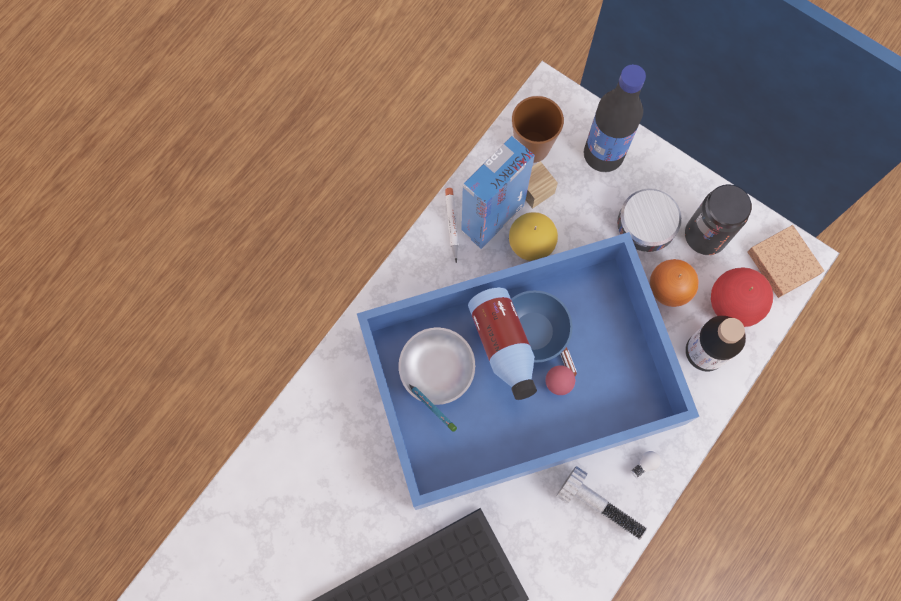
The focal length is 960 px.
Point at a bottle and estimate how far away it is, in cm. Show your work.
Pixel: (616, 122)
Edges: (596, 109), (638, 126)
Size in pixels = sqrt((638 - 596)**2 + (126 - 109)**2) = 45 px
True size ~ 5.8 cm
Depth = focal length * true size / size in pixels = 960 * 5.8 / 45 = 123.7 cm
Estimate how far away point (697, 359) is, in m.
1.28
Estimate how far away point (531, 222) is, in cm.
130.4
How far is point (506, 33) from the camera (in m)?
2.47
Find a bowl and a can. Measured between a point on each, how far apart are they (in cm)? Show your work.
Bowl: at (437, 364), depth ~ 128.6 cm
Can: at (650, 219), depth ~ 133.3 cm
Difference across the image ~ 35.5 cm
Depth difference = 133.3 - 128.6 = 4.7 cm
Total distance = sqrt(difference across the image**2 + depth difference**2) = sqrt(35.5**2 + 4.7**2) = 35.8 cm
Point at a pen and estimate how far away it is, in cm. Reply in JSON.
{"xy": [433, 408], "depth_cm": 123.4}
